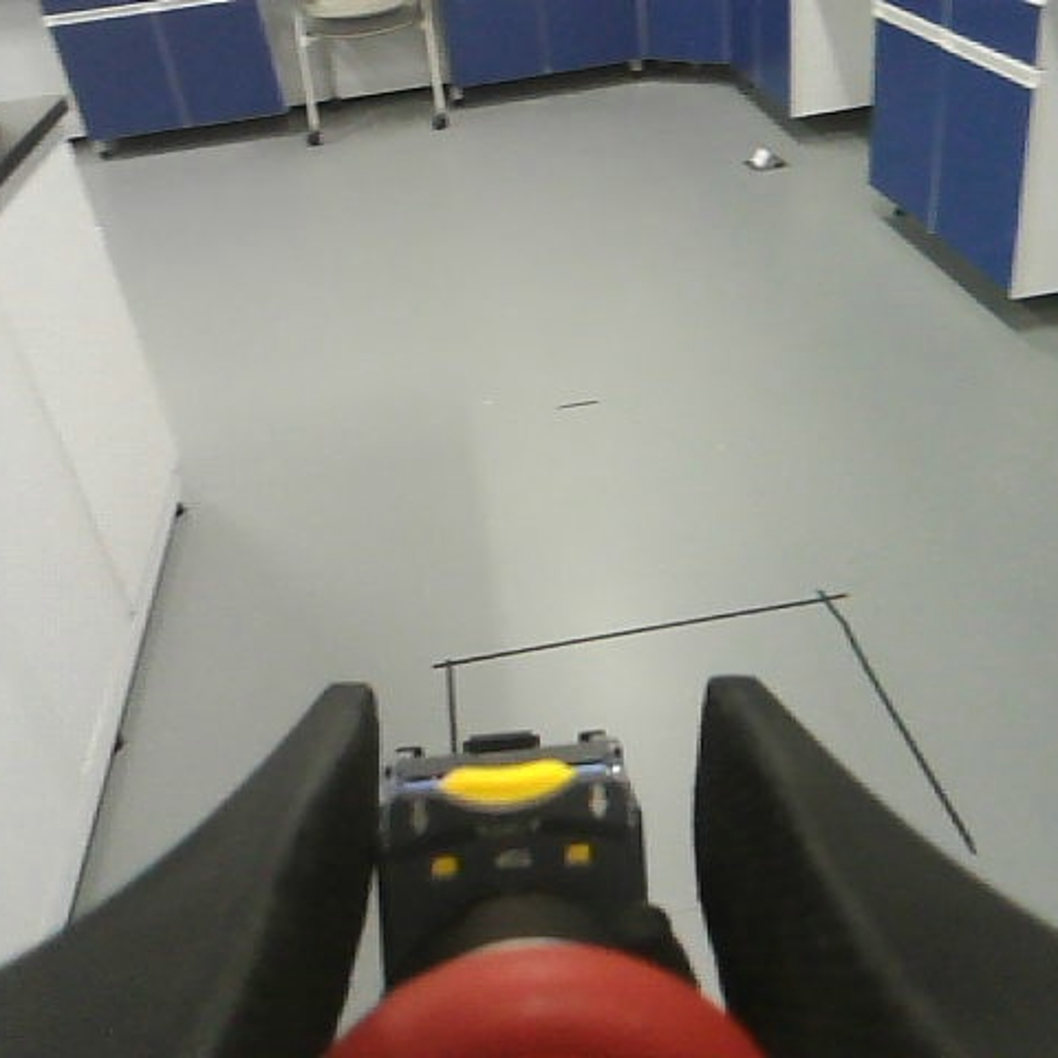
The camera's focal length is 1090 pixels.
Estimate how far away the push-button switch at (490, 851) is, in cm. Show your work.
Actual size ≈ 2.6 cm
Endpoints: (381, 870), (641, 826)
Apparent size = √((641 - 381)² + (870 - 826)²) = 264 px
Distance = focal length × actual size / apparent size = 1090 × 2.6 / 264 = 10.7 cm
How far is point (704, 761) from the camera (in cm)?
11.7
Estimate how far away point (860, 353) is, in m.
2.325
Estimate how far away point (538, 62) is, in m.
4.372
